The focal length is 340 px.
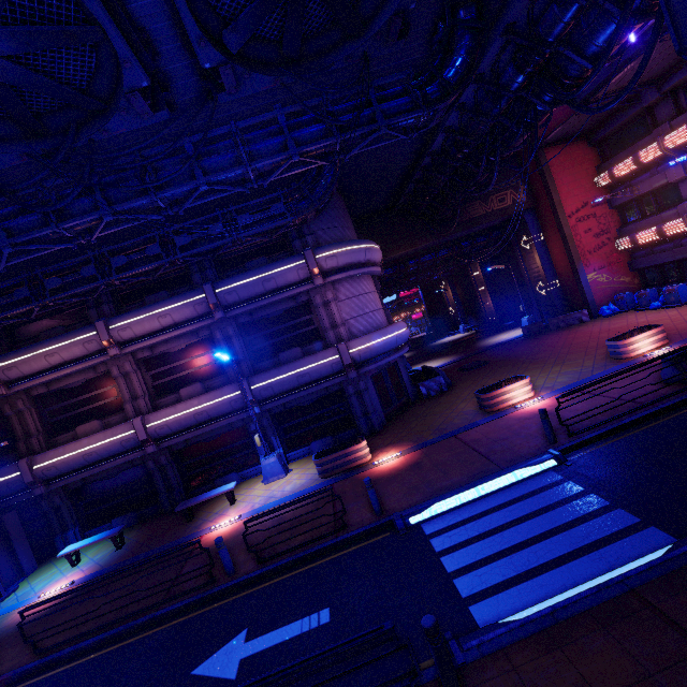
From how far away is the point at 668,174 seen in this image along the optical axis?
802 inches

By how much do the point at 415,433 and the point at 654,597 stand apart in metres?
9.99

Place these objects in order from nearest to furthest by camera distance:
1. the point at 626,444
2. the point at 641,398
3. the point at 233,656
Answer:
the point at 233,656 < the point at 626,444 < the point at 641,398

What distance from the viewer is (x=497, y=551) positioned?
23.4 feet

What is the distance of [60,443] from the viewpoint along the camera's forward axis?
16.1 metres

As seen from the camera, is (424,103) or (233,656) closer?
(233,656)

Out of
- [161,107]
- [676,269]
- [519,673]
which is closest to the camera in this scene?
[519,673]

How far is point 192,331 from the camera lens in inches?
651

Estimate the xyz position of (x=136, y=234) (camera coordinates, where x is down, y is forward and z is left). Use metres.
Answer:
(-5.04, 15.90, 9.56)

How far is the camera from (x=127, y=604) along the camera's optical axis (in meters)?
9.10

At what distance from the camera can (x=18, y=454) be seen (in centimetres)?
1598

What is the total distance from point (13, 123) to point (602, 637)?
47.2ft

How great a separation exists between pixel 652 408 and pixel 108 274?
18724 millimetres

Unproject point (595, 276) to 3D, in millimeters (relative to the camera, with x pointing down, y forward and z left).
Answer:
(-4797, 24562, -18000)

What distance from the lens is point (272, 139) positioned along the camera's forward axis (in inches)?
361

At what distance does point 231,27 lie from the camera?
22.7 ft

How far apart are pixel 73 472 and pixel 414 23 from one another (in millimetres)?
21486

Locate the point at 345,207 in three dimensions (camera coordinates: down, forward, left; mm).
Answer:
(-7505, 18984, -89)

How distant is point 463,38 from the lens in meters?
9.58

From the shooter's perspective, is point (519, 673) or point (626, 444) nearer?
point (519, 673)

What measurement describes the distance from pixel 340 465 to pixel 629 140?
90.8ft

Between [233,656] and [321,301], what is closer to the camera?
[233,656]

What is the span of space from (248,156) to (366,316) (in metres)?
10.1
